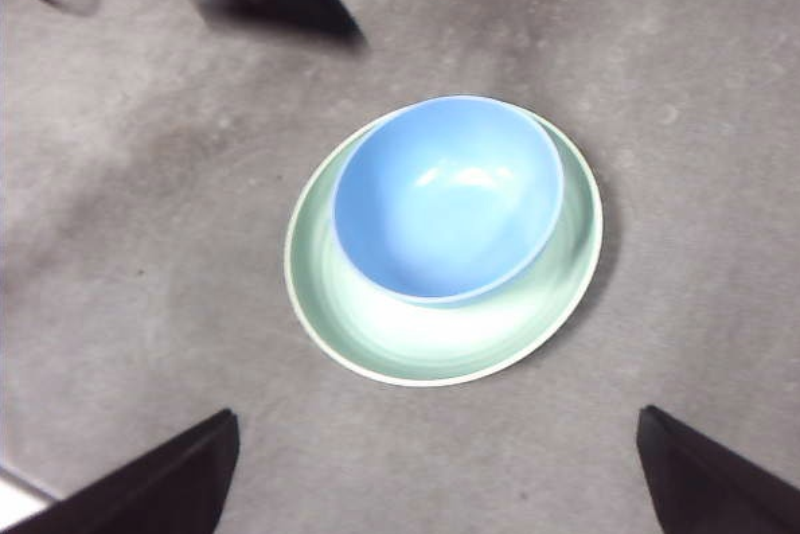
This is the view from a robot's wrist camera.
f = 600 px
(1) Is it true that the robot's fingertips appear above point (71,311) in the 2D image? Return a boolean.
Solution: False.
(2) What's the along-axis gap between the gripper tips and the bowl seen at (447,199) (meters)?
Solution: That'd be 0.299 meters.
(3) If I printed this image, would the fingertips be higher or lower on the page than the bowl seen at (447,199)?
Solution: The fingertips are lower in the image.
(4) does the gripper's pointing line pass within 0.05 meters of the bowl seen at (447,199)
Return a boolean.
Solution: true
